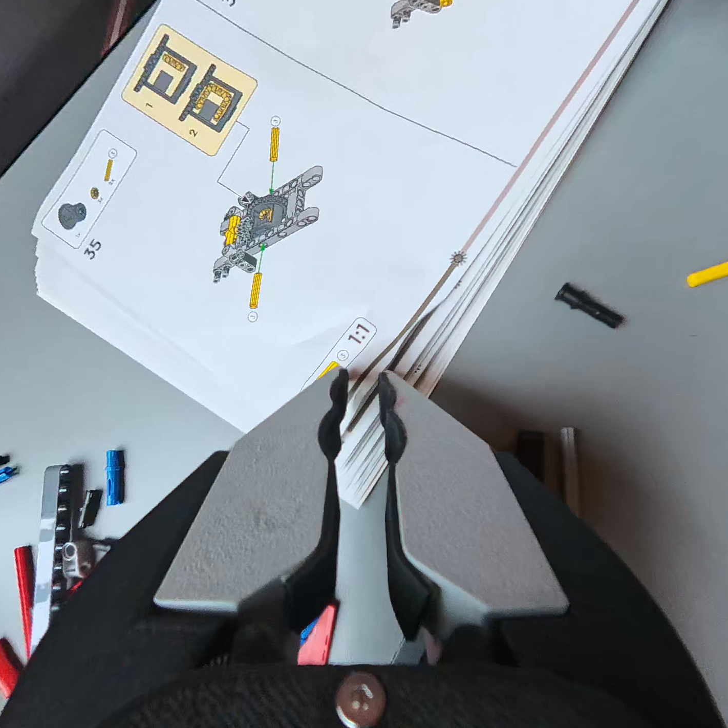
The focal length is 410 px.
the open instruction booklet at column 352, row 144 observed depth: 7.5 in.
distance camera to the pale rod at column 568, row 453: 5.7 in.
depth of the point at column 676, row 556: 5.3 in.
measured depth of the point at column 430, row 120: 7.2 in.
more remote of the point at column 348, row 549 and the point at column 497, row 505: The point at column 348, row 549.
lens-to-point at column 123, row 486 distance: 6.9 in.
